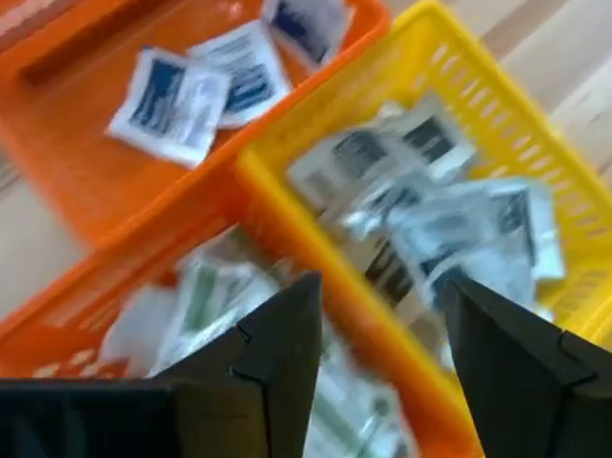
Query: If the gripper shifted slightly right, as seen from its camera, would its distance to the white packet at (x=165, y=120) become smaller or larger?
Result: larger
Query: Scanning sideways across the image, starting from which edge, right or left, would the white packet at (x=165, y=120) turn up later?
Result: right
